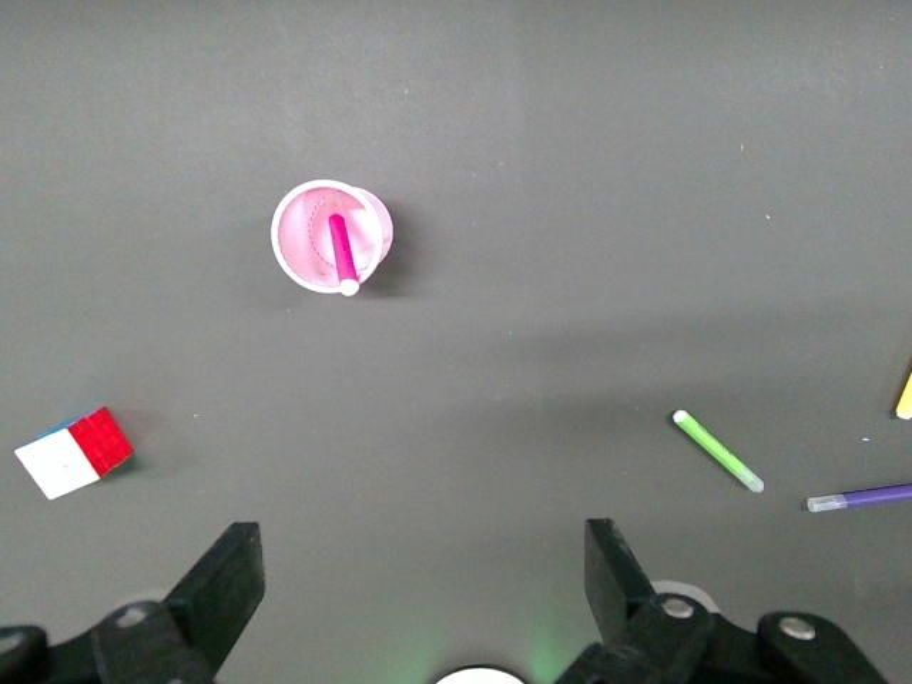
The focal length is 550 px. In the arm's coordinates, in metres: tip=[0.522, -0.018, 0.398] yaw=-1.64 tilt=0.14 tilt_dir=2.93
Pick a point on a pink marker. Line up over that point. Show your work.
Pink marker: pixel (349, 285)
Going straight down, the gripper lands at: (457, 317)
Error right in the image: about -0.081 m
Error up in the image: about 0.047 m
Image right, in the arm's axes = (cos(yaw), sin(yaw)) = (cos(-1.64), sin(-1.64)) = (-0.069, -0.998)
Image up, in the arm's axes = (-sin(yaw), cos(yaw)) = (0.998, -0.069)
Move = error right * image right + error up * image up = -0.081 * (-0.069, -0.998) + 0.047 * (0.998, -0.069) = (0.052, 0.078) m
New position = tip + move = (0.522, -0.018) + (0.052, 0.078) = (0.574, 0.060) m
Length of the move = sqrt(0.052^2 + 0.078^2) = 0.094 m
Already lined up (within 0.02 m)? 0.094 >= 0.02, so no
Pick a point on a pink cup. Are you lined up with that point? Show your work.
Pink cup: pixel (302, 238)
Going straight down, the gripper lands at: (457, 317)
Error right in the image: about -0.140 m
Error up in the image: about 0.083 m
Image right, in the arm's axes = (cos(yaw), sin(yaw)) = (cos(-1.64), sin(-1.64)) = (-0.069, -0.998)
Image up, in the arm's axes = (-sin(yaw), cos(yaw)) = (0.998, -0.069)
Move = error right * image right + error up * image up = -0.140 * (-0.069, -0.998) + 0.083 * (0.998, -0.069) = (0.092, 0.134) m
New position = tip + move = (0.522, -0.018) + (0.092, 0.134) = (0.614, 0.116) m
Length of the move = sqrt(0.092^2 + 0.134^2) = 0.163 m
Lined up (within 0.02 m)? 0.163 >= 0.02, so no
